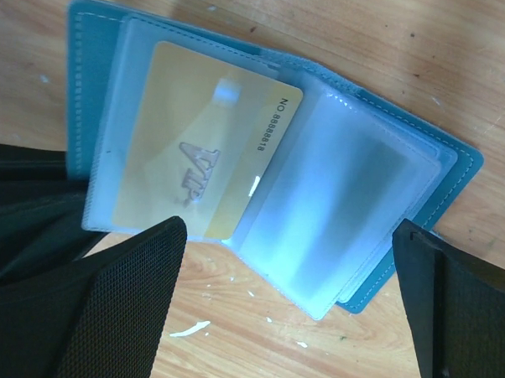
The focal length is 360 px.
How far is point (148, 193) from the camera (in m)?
0.145
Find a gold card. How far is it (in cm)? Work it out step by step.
Position in the image: (216, 112)
Endpoints: (133, 130), (261, 175)
Size in the image = sqrt((261 - 133)^2 + (175 - 130)^2) = 136 px
True size ≈ 5.2 cm
Distance from the camera = focal length * true size / size in the image = 360 * 5.2 / 136 = 13.8 cm
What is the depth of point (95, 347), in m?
0.085
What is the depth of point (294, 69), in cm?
13.4
